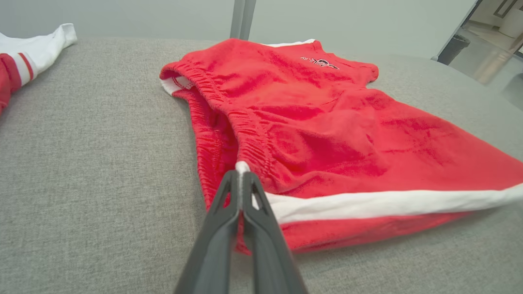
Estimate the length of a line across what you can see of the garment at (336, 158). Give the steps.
Physical size ≈ 27.2 cm
Opposite edges: (163, 69), (453, 219)
Apparent size = sqrt((453 - 163)^2 + (219 - 69)^2) = 326 px
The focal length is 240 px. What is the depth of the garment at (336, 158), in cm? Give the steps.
Depth = focal length * physical size / apparent size = 240 * 27.2 / 326 = 20.0 cm
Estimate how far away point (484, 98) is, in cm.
39.0
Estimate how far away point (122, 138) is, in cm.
18.0
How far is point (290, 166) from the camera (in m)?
0.17
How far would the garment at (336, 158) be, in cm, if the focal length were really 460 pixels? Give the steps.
Depth = focal length * physical size / apparent size = 460 * 27.2 / 326 = 38.4 cm
